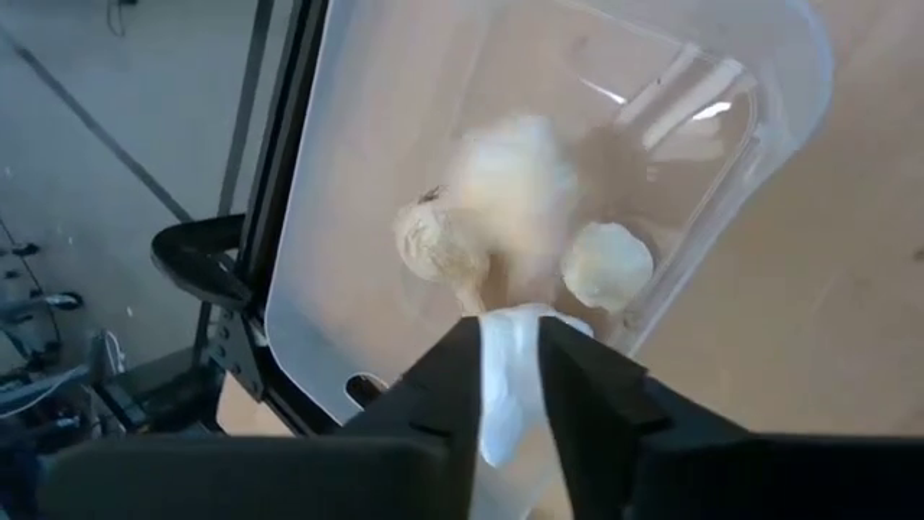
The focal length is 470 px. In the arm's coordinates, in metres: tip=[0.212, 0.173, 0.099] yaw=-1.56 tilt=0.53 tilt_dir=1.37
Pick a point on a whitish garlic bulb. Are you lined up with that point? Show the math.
Whitish garlic bulb: pixel (608, 262)
Going straight down, the gripper lands at: (607, 262)
Offset right in the image ≈ 0.000 m
Offset up in the image ≈ 0.000 m
Image right, in the arm's axes = (cos(yaw), sin(yaw)) = (cos(-1.56), sin(-1.56)) = (0.011, -1.000)
Image up, in the arm's axes = (-sin(yaw), cos(yaw)) = (1.000, 0.011)
Move = offset right × image right + offset up × image up = 0.000 × (0.011, -1.000) + 0.000 × (1.000, 0.011) = (0.000, 0.000) m
Target = tip + move = (0.212, 0.173) + (0.000, 0.000) = (0.212, 0.173) m
Length of the move = √(0.000² + 0.000²) = 0.000 m
Lined up (within 0.02 m)? 0.000 < 0.02, so yes
